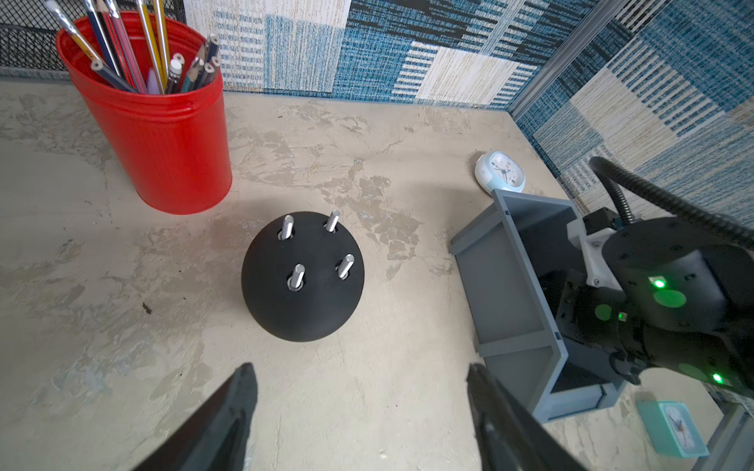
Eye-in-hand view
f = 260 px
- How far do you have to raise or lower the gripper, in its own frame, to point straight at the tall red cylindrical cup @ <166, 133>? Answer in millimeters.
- Up by 55 mm.
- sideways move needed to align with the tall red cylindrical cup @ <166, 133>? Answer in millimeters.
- Left by 168 mm.
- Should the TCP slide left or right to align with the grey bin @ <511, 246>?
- Right.
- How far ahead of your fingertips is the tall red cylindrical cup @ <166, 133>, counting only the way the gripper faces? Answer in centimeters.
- 17 cm.
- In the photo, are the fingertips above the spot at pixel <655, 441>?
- Yes.
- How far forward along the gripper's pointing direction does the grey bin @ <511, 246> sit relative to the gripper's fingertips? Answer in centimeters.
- 21 cm.
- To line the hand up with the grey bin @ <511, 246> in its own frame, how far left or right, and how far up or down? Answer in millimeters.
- Right by 177 mm and down by 72 mm.
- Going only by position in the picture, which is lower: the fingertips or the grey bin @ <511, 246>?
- The fingertips.
